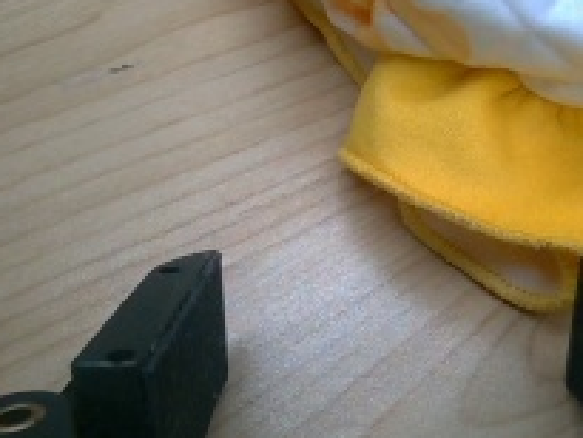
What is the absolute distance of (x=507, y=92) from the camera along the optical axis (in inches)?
4.34

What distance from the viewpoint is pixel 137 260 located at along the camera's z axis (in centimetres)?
12.1

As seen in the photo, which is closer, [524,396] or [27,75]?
[524,396]

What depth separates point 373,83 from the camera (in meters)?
0.12

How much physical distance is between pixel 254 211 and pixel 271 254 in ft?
0.04

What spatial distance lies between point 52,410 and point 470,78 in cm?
8.7

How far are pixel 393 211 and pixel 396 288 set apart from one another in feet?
0.06

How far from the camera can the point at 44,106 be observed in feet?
0.47

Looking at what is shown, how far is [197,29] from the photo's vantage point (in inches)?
6.19

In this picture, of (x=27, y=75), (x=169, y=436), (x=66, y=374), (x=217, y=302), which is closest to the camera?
(x=169, y=436)

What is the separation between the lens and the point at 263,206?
0.416ft

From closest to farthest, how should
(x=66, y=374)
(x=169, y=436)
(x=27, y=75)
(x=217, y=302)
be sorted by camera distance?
(x=169, y=436)
(x=217, y=302)
(x=66, y=374)
(x=27, y=75)

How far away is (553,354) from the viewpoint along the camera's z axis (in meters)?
0.11

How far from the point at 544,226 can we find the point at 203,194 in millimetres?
67

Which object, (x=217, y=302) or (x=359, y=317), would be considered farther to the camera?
(x=359, y=317)

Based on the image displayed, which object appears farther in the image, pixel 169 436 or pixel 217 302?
pixel 217 302

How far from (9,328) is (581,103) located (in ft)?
0.36

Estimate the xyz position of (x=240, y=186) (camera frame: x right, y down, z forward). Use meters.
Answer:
(-0.010, -0.007, 0.130)

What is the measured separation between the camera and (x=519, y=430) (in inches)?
3.97

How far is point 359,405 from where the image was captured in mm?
104

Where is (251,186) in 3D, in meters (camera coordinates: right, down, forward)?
(-0.008, -0.007, 0.130)

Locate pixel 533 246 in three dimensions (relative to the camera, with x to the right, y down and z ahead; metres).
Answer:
(0.043, 0.005, 0.107)
